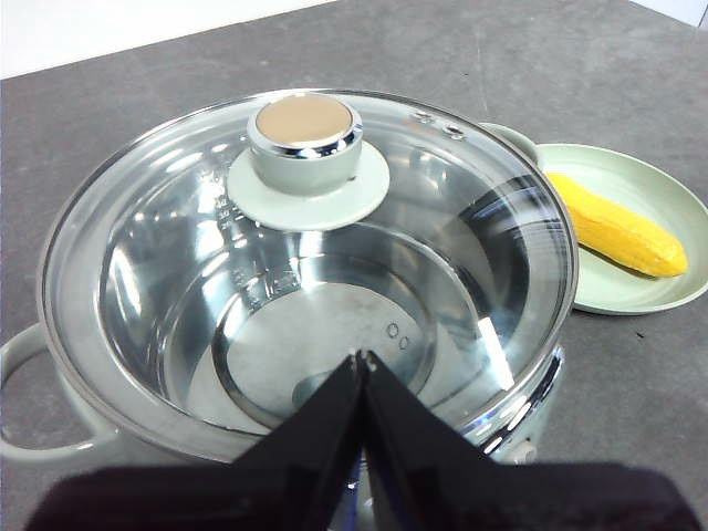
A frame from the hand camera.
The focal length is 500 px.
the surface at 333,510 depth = 8.8 cm
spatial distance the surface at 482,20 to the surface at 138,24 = 47.6 cm
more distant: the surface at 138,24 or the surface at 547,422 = The surface at 138,24
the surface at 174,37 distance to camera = 69.5 cm
